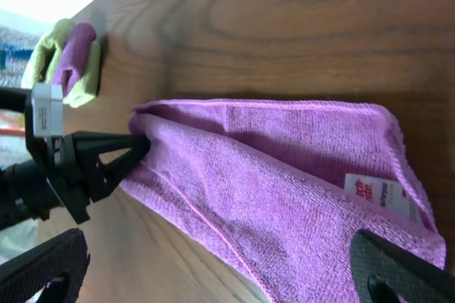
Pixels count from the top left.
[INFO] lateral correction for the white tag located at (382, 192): right
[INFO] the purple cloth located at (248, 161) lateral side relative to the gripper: right
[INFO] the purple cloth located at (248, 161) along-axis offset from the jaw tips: 93 millimetres
